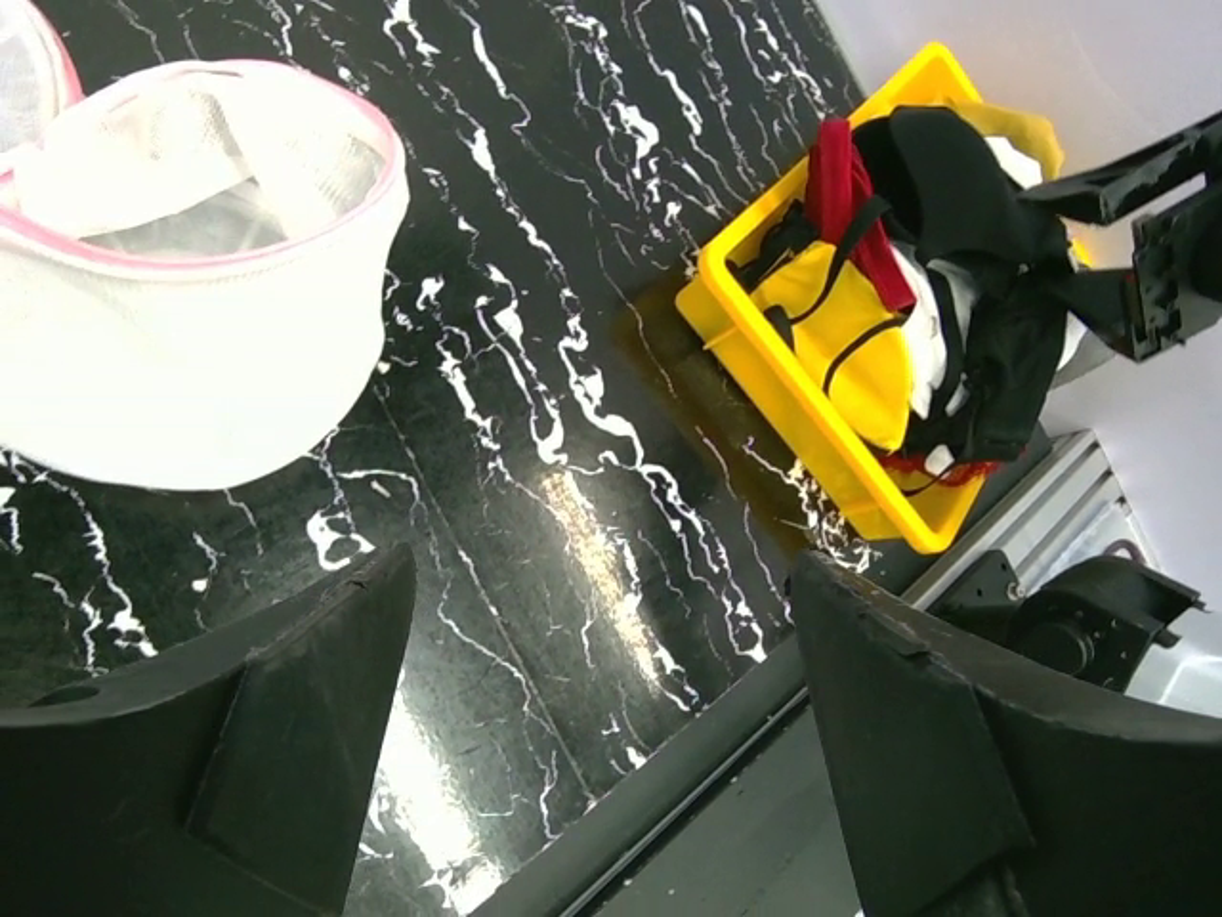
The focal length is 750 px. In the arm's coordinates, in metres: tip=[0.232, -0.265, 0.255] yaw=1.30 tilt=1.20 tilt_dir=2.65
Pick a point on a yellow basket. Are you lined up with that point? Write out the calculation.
Yellow basket: at (867, 491)
Going straight down, the gripper lands at: (362, 626)
Offset right in the picture ≈ 0.300 m
Offset up in the picture ≈ 0.094 m
Picture right, in the arm's axes = (cos(yaw), sin(yaw)) = (cos(1.30), sin(1.30)) = (0.267, 0.964)
Picture up, in the arm's axes = (-sin(yaw), cos(yaw)) = (-0.964, 0.267)
Move = offset right · picture right + offset up · picture up = 0.300 · (0.267, 0.964) + 0.094 · (-0.964, 0.267) = (-0.011, 0.314) m
Target = tip + move = (0.232, -0.265) + (-0.011, 0.314) = (0.221, 0.049) m
Distance to move = √((-0.011)² + 0.314²) = 0.314 m
Lined up (within 0.02 m)? 0.314 ≥ 0.02, so no
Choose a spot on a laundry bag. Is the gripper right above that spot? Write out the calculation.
Laundry bag: at (201, 218)
Going straight down, the gripper lands at: (362, 626)
Offset right in the picture ≈ -0.093 m
Offset up in the picture ≈ 0.168 m
Picture right, in the arm's axes = (cos(yaw), sin(yaw)) = (cos(1.30), sin(1.30)) = (0.267, 0.964)
Picture up, in the arm's axes = (-sin(yaw), cos(yaw)) = (-0.964, 0.267)
Move = offset right · picture right + offset up · picture up = -0.093 · (0.267, 0.964) + 0.168 · (-0.964, 0.267) = (-0.187, -0.045) m
Target = tip + move = (0.232, -0.265) + (-0.187, -0.045) = (0.045, -0.310) m
Distance to move = √((-0.187)² + (-0.045)²) = 0.192 m
Lined up (within 0.02 m)? 0.192 ≥ 0.02, so no
